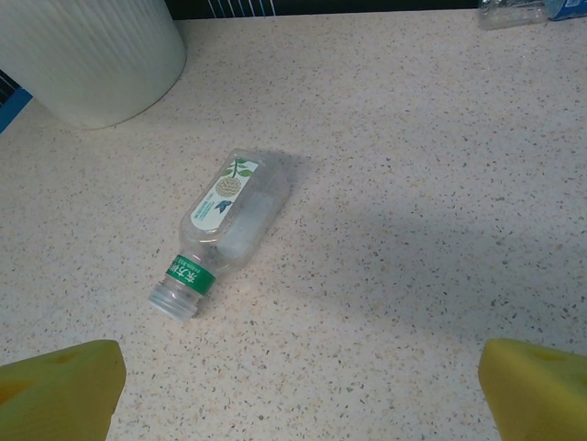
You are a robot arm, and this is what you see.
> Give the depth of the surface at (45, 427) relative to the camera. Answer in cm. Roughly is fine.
Somewhere near 7 centimetres.
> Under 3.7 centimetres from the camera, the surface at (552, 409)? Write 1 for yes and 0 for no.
0
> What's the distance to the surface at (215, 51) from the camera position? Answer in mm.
It's 534 millimetres away.
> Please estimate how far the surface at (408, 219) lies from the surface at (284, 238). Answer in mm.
Looks like 116 millimetres.
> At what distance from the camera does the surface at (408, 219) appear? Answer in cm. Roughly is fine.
Estimated at 33 centimetres.
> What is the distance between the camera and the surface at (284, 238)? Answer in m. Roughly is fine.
Around 0.35 metres.
